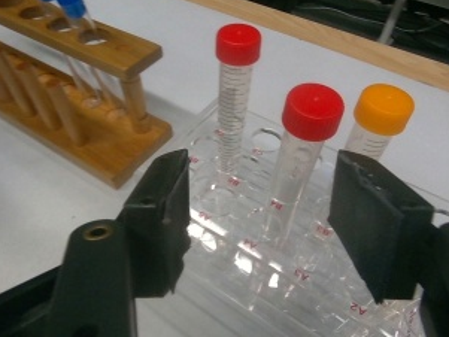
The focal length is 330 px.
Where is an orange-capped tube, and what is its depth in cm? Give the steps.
Pixel: (378, 126)
Edges: (354, 112), (403, 129)
Size in pixels = √((403 - 354)² + (129 - 112)²) = 52 px
Actual size ≈ 2.0 cm
Depth = focal length × actual size / size in pixels = 330 × 2.0 / 52 = 12.7 cm
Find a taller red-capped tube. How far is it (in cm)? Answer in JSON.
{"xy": [234, 91], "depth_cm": 16.3}
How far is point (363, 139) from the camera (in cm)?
13.7
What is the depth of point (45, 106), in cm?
23.7
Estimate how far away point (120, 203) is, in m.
0.232
